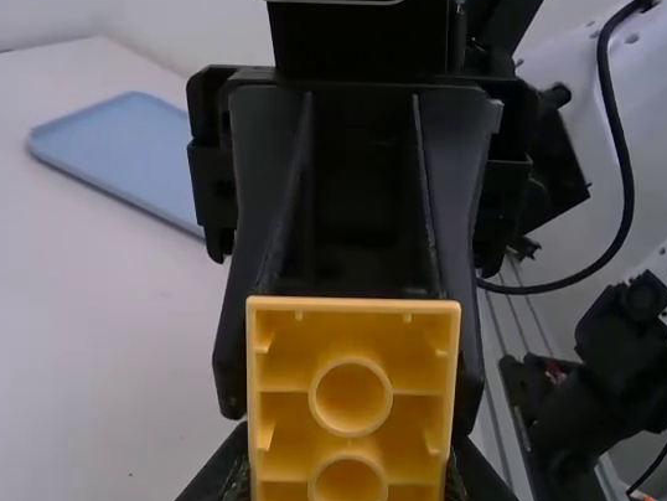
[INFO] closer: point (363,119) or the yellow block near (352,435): The yellow block near (352,435)
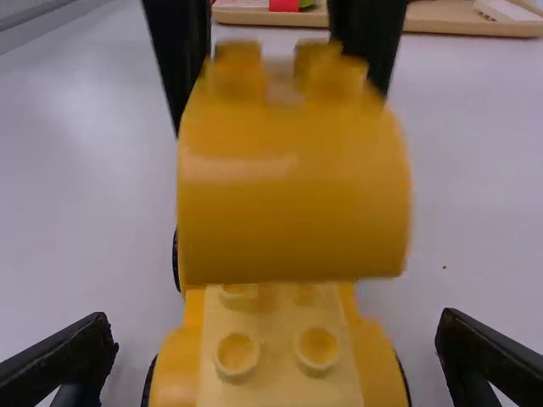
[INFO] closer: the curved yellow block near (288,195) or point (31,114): The curved yellow block near (288,195)
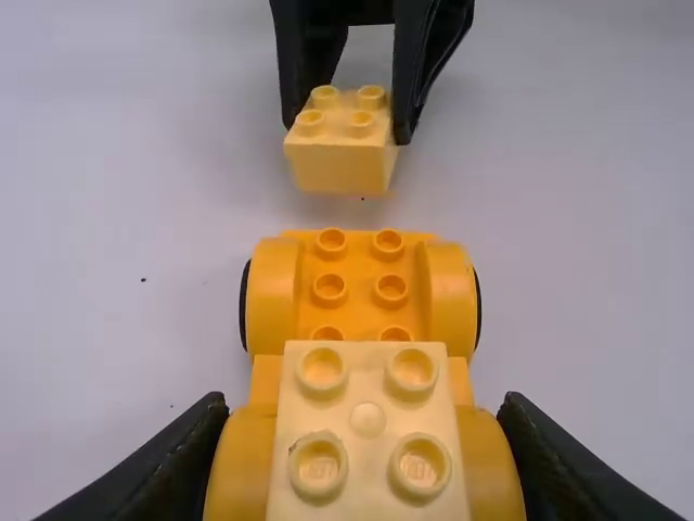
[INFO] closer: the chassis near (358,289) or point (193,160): The chassis near (358,289)
